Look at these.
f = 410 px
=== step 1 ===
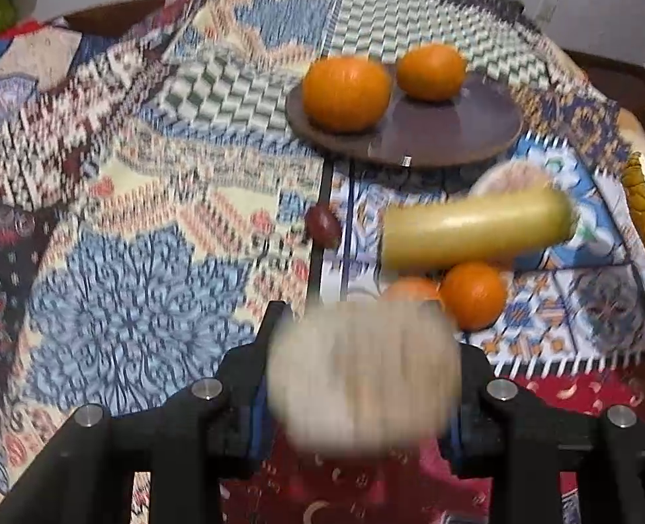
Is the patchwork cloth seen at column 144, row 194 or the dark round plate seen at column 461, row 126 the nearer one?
patchwork cloth
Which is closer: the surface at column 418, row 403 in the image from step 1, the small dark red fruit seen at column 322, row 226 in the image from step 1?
surface at column 418, row 403 in the image from step 1
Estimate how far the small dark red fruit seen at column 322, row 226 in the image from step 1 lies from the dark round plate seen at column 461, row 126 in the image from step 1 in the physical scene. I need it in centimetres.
16.2
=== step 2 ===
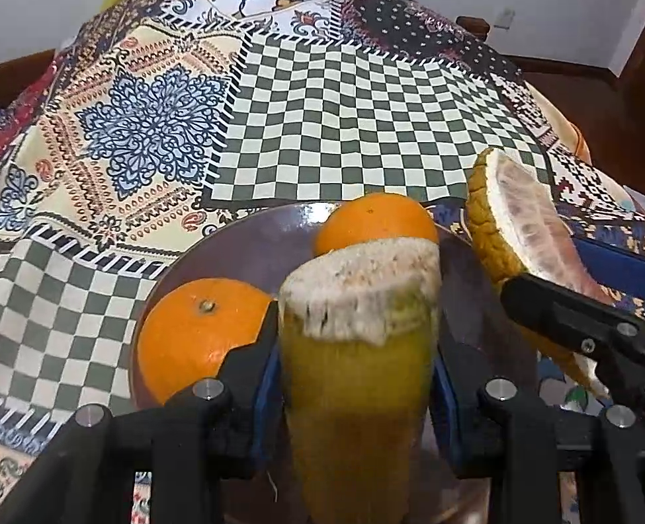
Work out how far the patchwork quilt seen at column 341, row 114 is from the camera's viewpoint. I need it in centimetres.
31.0
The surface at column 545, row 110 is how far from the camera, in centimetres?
41.1
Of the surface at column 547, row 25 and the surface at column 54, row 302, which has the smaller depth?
surface at column 54, row 302
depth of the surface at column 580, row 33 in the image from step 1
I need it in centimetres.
143.8
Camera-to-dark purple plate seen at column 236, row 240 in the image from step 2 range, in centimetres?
23.3
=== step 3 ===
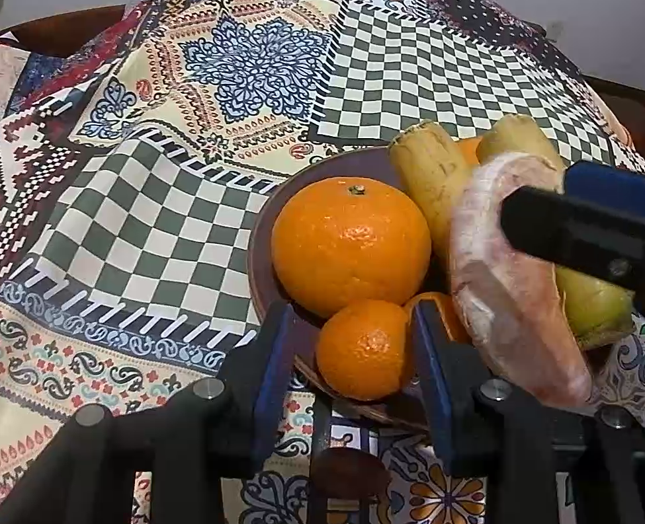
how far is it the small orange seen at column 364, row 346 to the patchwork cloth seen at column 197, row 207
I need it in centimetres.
13.2
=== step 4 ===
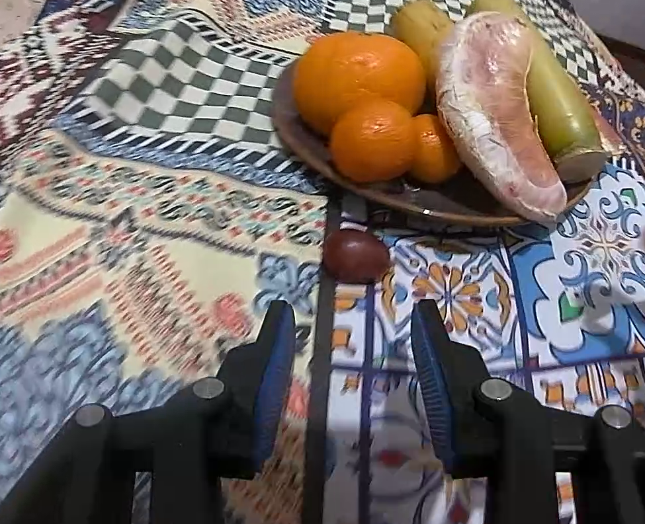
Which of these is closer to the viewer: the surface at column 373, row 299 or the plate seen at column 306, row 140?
surface at column 373, row 299
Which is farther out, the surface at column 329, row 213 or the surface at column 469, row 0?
surface at column 469, row 0
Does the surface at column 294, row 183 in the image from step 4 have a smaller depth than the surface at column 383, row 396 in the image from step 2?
No
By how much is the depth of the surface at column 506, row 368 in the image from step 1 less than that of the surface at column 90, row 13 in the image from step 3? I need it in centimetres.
36.1
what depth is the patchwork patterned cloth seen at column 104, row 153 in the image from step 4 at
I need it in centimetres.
17.3
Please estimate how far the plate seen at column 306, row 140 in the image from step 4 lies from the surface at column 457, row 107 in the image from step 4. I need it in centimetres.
7.4
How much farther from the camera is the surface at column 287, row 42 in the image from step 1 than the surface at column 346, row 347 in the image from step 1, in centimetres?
29.3
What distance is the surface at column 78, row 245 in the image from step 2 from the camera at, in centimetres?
21.4
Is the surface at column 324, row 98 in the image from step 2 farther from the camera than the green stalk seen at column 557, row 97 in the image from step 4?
Yes
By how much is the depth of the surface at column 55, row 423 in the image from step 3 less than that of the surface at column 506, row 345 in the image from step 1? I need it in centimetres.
7.5
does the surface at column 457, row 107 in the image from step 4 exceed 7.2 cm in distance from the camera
Yes
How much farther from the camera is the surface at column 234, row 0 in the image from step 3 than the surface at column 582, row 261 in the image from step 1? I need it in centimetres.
7.6
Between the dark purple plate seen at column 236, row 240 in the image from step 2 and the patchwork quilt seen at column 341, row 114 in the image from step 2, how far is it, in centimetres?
14.6
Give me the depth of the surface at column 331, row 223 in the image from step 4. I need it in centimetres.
17.7
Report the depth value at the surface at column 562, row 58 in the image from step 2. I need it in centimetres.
154.6
